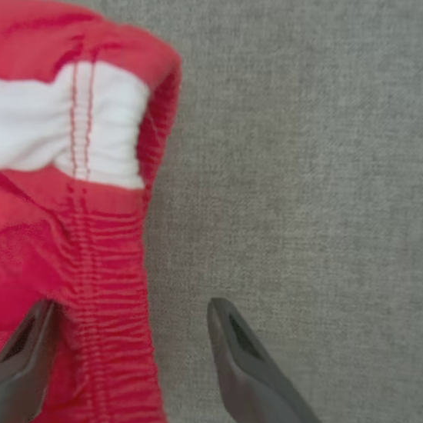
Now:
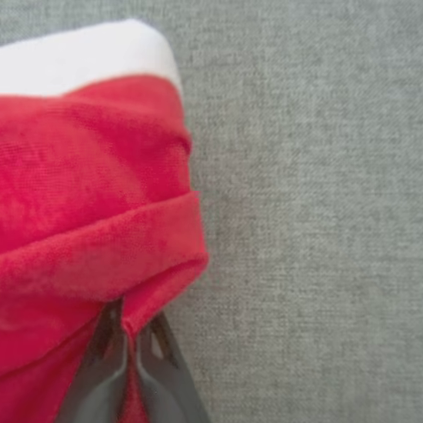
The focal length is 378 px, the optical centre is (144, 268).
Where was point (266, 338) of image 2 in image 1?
[338, 182]
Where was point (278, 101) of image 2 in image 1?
out of view
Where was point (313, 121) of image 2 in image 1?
out of view
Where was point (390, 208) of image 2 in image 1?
out of view
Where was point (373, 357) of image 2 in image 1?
out of view
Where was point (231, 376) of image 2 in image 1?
[302, 216]
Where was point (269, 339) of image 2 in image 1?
[341, 182]
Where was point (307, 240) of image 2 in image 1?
[386, 89]
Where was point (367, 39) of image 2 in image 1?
out of view
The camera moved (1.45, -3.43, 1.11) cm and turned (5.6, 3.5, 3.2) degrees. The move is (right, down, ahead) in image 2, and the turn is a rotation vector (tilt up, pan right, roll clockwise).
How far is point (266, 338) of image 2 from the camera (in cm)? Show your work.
Match in image 1: (338, 182)
Lens distortion: small
Corrected for the turn = (338, 182) rotated by (-5.6, -3.5, -3.2) degrees = (303, 212)
Shift in y = 212 − 338 = -126 px
Pixels from centre = 212 − 268 = -56 px
Depth = (focal length × move down − pixels from centre × move ahead) / shift = (378 × (-3.43) − (-56) × 1.11) / (-126) = (-1296.54 − (-62.16)) / (-126) = -1234.38 / (-126) = 9.8 cm
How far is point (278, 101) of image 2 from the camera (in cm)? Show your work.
Match in image 1: out of view, so can't triangulate
Estimated depth ≈ 10.1 cm
